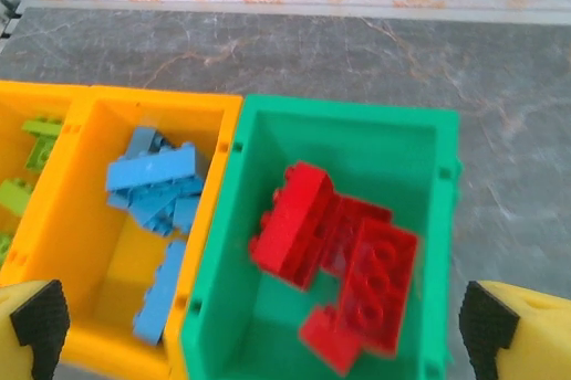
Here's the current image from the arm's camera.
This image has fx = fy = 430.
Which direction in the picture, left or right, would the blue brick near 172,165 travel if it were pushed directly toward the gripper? right
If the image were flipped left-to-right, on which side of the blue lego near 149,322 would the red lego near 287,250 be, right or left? left
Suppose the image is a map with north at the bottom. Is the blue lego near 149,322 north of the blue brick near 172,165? yes
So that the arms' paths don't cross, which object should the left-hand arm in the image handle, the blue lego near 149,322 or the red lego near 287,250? the blue lego
